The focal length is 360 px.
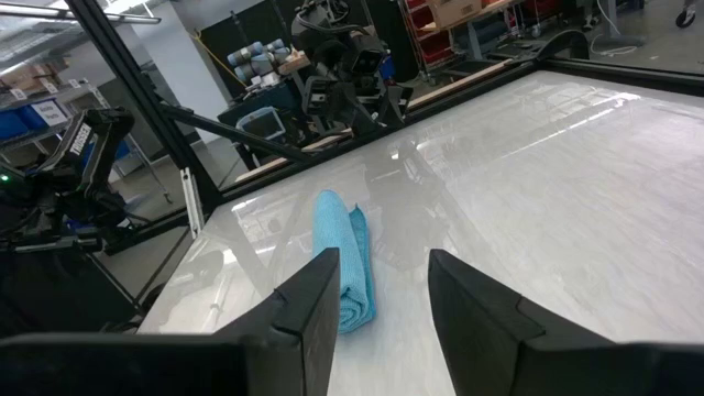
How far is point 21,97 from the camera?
8.598 ft

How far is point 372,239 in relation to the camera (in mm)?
421

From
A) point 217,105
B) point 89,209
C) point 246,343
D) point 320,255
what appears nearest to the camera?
point 246,343

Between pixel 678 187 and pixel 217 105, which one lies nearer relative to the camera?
pixel 678 187

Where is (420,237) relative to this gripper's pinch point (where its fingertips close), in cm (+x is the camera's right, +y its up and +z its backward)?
(6.3, -2.2, -27.7)

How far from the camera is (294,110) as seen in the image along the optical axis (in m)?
2.426

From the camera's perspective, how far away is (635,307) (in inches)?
8.86

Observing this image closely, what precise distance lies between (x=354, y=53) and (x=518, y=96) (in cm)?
29.2

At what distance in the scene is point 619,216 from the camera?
294 mm

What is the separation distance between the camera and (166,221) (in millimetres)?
776

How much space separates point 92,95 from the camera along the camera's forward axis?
3444mm

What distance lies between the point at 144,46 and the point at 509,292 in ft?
16.756

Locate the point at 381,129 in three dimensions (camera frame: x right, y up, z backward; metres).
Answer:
(0.058, 0.142, -0.722)

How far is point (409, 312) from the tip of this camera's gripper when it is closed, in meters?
0.209

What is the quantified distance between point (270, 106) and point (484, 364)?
2476 millimetres

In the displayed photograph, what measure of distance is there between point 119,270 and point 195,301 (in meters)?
3.192

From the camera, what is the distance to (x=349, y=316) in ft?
0.954

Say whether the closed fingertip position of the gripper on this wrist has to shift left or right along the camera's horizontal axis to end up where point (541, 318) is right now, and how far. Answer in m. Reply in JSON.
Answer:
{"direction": "right", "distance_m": 0.024}

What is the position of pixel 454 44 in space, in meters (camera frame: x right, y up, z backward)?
(0.906, 1.371, -3.142)

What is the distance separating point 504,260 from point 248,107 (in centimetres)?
234.2

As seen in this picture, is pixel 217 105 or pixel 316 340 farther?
pixel 217 105

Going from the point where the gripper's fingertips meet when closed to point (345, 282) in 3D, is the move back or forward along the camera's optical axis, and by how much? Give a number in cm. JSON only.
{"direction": "forward", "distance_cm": 18.6}

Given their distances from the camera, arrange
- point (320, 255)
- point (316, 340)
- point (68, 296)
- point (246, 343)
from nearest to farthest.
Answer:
point (246, 343) < point (316, 340) < point (320, 255) < point (68, 296)

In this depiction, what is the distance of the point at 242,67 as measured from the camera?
241.1 centimetres

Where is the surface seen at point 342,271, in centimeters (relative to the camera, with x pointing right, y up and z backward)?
(-0.8, -6.1, -30.5)

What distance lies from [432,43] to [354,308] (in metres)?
3.616

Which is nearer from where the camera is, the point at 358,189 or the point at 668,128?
the point at 668,128
